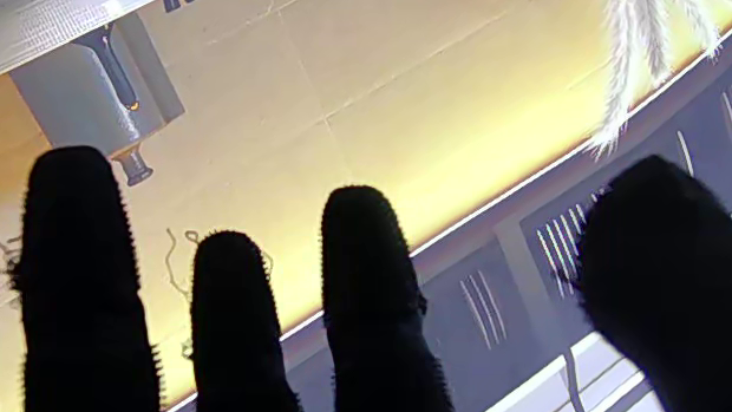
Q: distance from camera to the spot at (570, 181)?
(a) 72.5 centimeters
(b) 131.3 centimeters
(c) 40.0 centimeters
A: a
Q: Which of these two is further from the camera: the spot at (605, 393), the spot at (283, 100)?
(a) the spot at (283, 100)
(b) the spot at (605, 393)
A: b
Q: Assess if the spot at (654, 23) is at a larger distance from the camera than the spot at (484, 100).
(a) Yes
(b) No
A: a
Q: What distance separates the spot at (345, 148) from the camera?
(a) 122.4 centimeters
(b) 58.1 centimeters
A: b
